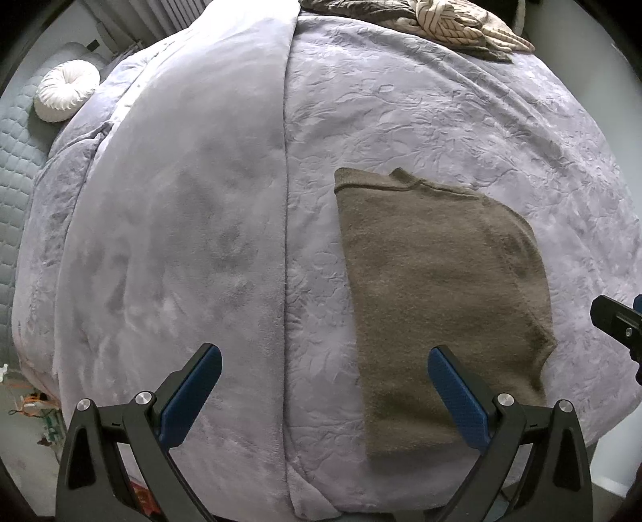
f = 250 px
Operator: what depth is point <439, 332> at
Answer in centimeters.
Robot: Close to 20.1 centimeters.
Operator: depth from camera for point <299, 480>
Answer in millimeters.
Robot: Point <299, 480> sits about 206 millimeters away.
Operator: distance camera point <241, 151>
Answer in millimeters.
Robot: The camera is 312 millimeters from point <241, 151>.
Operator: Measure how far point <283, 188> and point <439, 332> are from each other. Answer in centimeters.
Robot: ~24.5 centimeters
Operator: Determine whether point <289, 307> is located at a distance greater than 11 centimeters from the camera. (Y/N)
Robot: Y.
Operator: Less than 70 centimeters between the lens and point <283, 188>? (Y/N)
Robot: Y.
